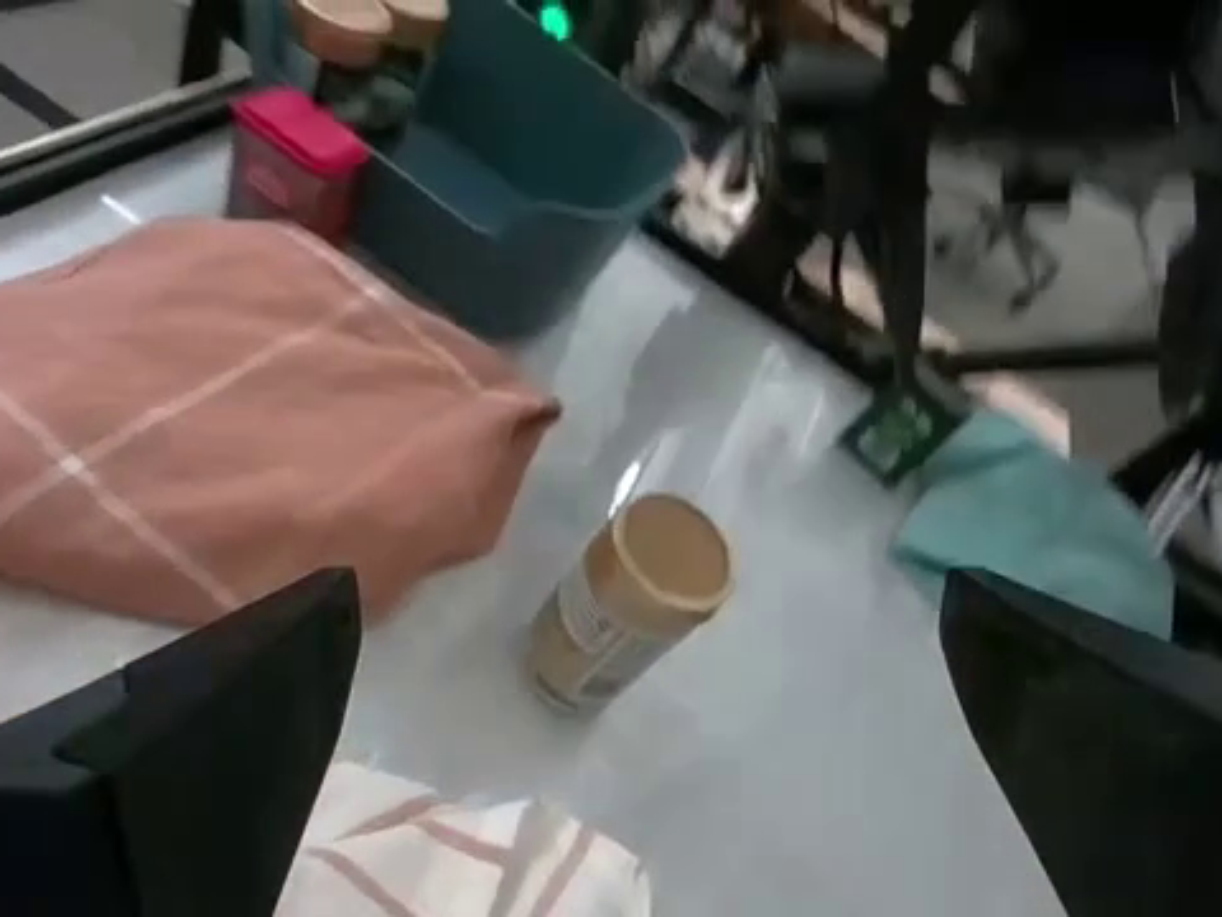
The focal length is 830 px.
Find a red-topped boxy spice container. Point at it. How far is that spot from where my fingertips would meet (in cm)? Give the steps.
Where the fingertips would meet: pixel (660, 610), depth ~ 11.0 cm
Red-topped boxy spice container: pixel (299, 151), depth ~ 45.1 cm
Forward = object depth - fingertip depth = 45.1 - 11.0 = 34.1 cm
Right of the fingertips ~ -16.7 cm
Down from the fingertips ~ -19.2 cm
Straight-line distance = sqrt(forward**2 + right**2 + down**2) = sqrt(34.1**2 + (-16.7)**2 + (-19.2)**2) = 42.5 cm
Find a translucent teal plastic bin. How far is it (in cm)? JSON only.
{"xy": [530, 166], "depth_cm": 63.9}
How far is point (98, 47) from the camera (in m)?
2.02
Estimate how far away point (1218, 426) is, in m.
0.63
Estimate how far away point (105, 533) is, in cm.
31.7
